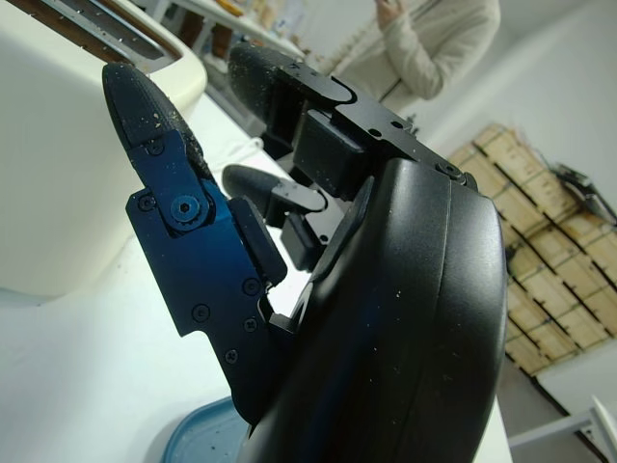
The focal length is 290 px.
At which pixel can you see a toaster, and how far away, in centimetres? (58, 193), 14 cm
